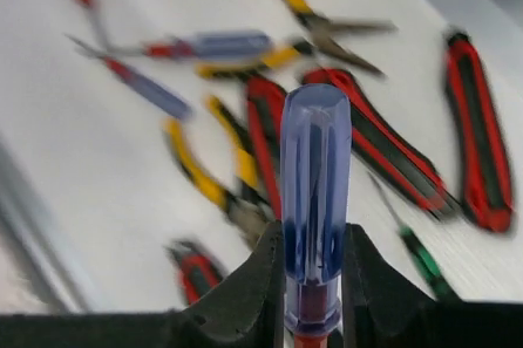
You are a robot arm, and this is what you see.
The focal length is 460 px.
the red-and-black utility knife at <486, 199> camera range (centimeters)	33
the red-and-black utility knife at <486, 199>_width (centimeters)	3
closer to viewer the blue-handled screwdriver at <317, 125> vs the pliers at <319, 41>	blue-handled screwdriver
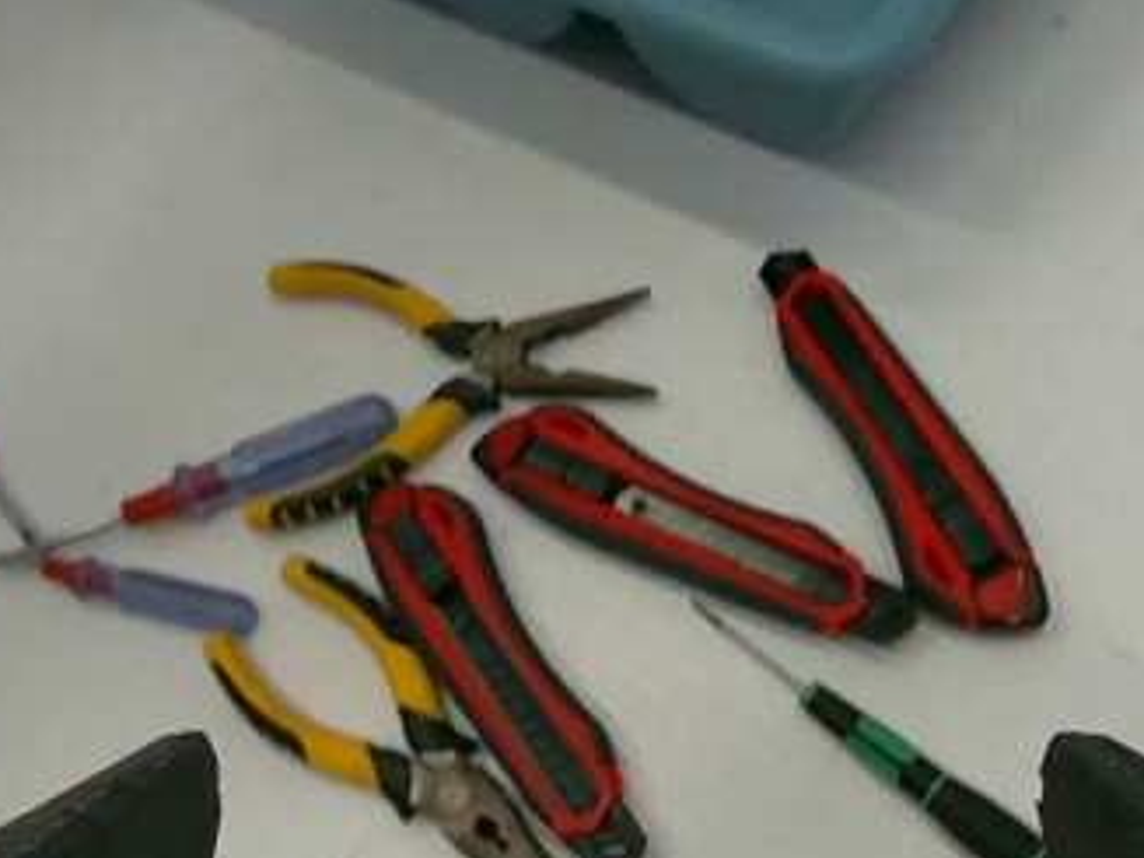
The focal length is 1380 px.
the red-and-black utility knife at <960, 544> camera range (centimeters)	42
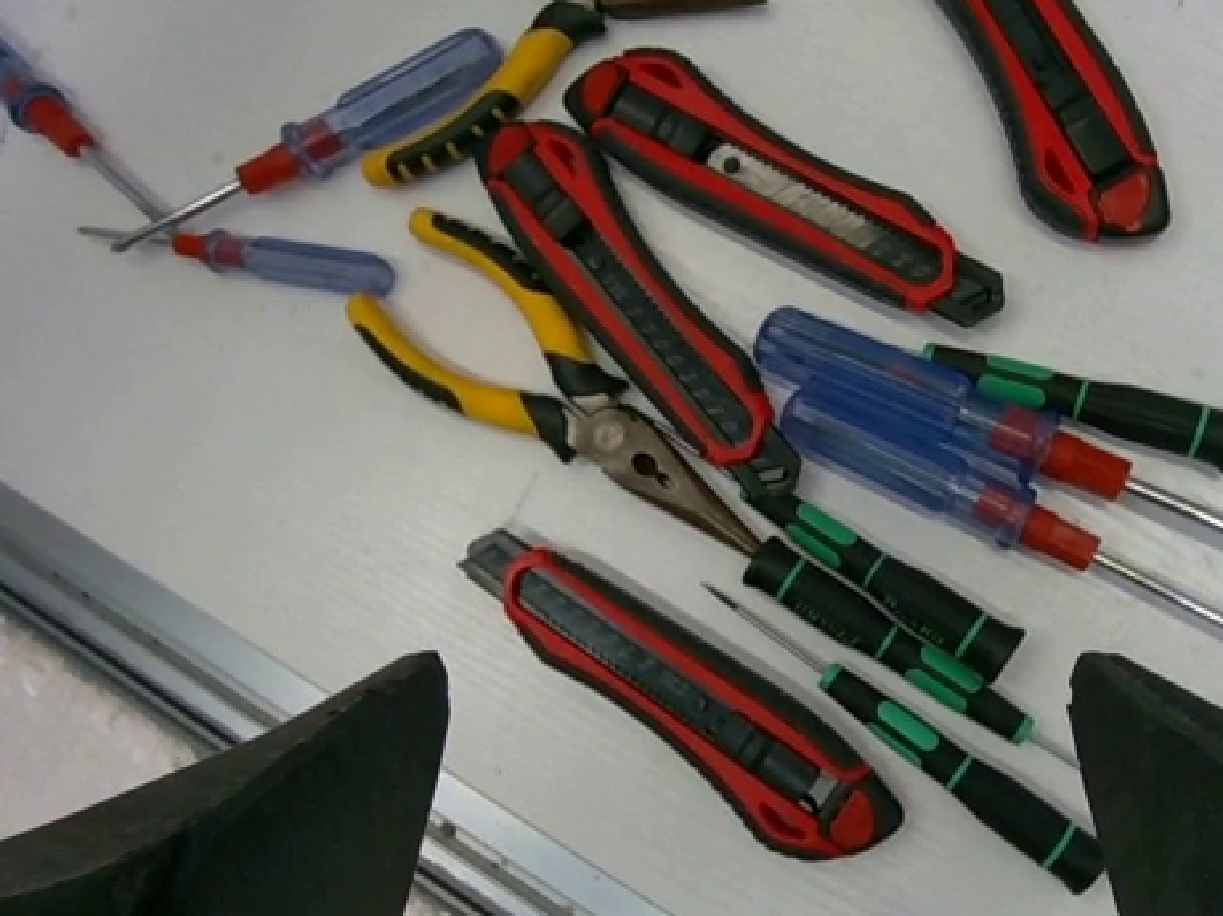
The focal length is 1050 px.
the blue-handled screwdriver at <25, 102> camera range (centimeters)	38
